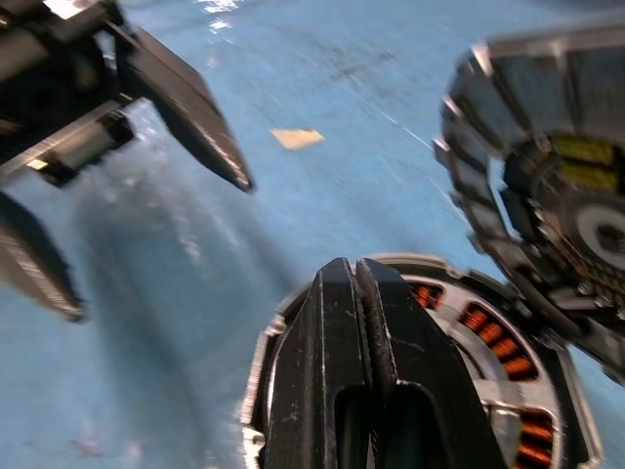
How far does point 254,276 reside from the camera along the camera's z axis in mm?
180

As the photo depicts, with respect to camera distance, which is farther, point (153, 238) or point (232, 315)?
point (153, 238)

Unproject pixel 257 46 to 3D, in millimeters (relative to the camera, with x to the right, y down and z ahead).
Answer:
(-46, -171, 348)

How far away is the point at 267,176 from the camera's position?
22.7 cm

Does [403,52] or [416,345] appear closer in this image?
[416,345]

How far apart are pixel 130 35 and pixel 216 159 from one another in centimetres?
5.5

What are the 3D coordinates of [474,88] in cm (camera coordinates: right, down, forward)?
(3.6, -3.2, 8.2)

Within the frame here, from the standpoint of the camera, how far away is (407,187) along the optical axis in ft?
0.690

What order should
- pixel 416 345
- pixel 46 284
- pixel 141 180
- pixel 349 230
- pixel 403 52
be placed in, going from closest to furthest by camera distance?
pixel 416 345 < pixel 46 284 < pixel 349 230 < pixel 141 180 < pixel 403 52

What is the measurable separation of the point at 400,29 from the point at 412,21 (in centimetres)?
2.1

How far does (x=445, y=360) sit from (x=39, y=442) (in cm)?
15.2

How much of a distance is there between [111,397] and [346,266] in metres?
0.116

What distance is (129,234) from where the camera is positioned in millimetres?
206

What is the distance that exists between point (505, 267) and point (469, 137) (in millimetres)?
43

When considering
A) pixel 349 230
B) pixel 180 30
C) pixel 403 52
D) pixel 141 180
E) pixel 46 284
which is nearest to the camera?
pixel 46 284

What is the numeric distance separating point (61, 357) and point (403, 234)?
0.530 ft

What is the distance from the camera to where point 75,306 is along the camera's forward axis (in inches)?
3.72

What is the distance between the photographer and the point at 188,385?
0.148m

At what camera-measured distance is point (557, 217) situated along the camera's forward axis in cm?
8.9

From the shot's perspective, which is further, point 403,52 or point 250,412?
point 403,52

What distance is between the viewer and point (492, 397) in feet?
0.353

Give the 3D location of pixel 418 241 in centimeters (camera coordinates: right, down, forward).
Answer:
(5.3, 0.3, 18.5)

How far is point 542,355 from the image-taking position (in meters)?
0.110
